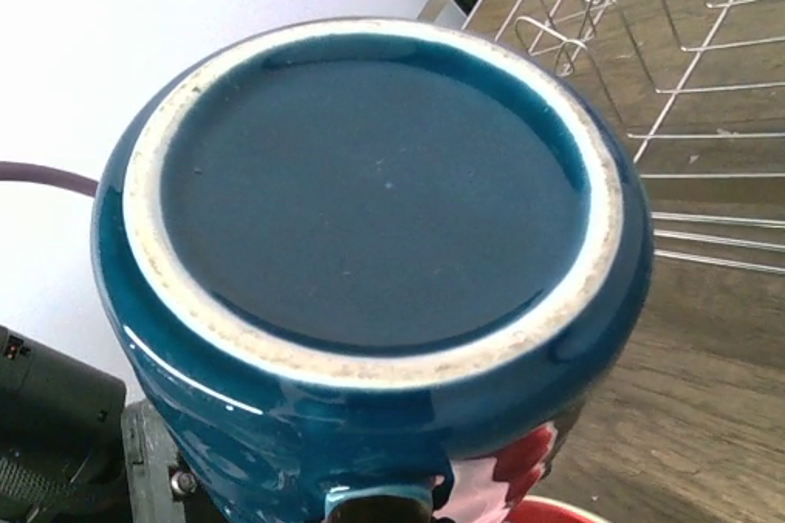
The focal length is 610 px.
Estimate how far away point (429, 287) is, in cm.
7.8
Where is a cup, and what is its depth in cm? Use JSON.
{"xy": [373, 246], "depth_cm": 8.2}
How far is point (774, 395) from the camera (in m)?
0.254
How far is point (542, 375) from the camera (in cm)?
7.4
